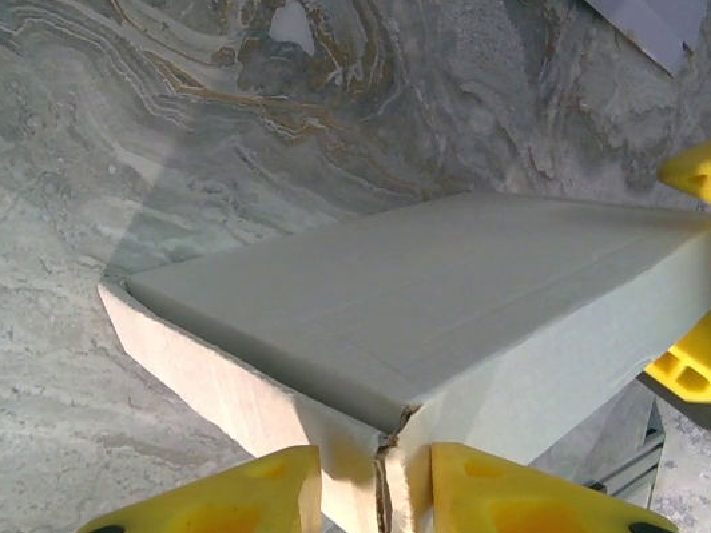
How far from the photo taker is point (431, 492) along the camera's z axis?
92 mm

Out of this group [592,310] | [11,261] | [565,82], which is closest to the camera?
[592,310]

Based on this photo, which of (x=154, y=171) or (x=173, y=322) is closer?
(x=173, y=322)

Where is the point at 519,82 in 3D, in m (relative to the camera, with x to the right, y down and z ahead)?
(0.099, -0.111, 0.315)

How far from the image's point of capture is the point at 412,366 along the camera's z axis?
100 millimetres

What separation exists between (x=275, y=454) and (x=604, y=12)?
0.396 metres

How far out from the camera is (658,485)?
0.698 metres

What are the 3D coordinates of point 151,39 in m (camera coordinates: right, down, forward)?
(-0.066, -0.074, 0.171)

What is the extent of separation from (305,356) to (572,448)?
45.1 centimetres

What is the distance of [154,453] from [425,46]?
217 mm

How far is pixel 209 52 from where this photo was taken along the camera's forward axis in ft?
0.607

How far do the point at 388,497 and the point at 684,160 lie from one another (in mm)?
170

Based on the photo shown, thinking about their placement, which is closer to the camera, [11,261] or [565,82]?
[11,261]

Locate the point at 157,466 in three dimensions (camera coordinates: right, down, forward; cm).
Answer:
(-7.5, 7.6, 19.8)

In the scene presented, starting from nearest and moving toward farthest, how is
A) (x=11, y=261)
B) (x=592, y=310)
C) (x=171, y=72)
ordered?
(x=592, y=310) → (x=11, y=261) → (x=171, y=72)

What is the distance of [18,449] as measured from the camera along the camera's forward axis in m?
0.165

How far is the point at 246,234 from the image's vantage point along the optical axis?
20.8 centimetres

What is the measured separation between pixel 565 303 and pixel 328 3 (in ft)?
0.518

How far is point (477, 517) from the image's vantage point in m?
0.064

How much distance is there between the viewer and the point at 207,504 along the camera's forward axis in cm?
7.0

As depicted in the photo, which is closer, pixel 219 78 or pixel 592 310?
pixel 592 310

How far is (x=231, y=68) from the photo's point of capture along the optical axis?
191 millimetres

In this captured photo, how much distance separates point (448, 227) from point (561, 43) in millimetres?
205
